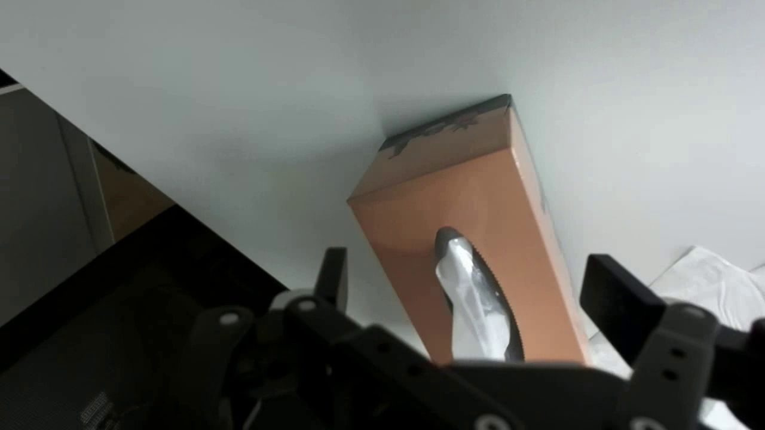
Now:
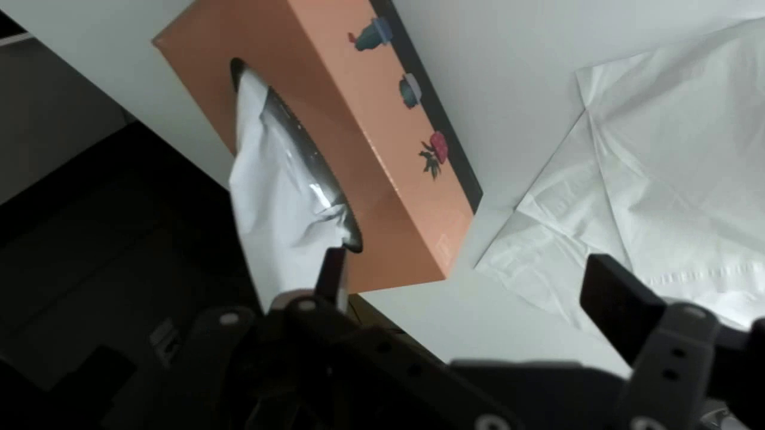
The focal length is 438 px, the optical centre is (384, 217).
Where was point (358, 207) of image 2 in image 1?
[530, 352]
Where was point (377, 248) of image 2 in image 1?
hidden
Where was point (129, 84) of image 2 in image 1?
[207, 194]
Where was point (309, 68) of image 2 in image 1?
[525, 243]
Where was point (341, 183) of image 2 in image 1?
[520, 332]
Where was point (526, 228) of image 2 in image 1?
hidden
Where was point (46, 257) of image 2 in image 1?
[68, 370]
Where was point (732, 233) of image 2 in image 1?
out of view
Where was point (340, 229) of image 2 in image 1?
hidden
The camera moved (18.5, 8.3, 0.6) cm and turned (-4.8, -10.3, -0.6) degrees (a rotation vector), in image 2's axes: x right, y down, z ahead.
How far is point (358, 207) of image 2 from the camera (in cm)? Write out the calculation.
Match in image 1: (530, 352)
Lens distortion: small
Corrected for the turn = (530, 352) rotated by (4.8, 10.3, 0.6) degrees = (618, 324)
Disparity in x = 618 - 358 = 260 px
Pixels from centre = 618 - 384 = 234 px
Depth = (focal length * move right - pixels from centre * move ahead) / disparity = (438 * 18.5 - 234 * 0.6) / 260 = (8103 - 140.4) / 260 = 7962.6 / 260 = 30.6 cm
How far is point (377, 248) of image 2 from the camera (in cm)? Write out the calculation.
Match in image 1: hidden, so can't triangulate
Depth by eye: about 32.3 cm
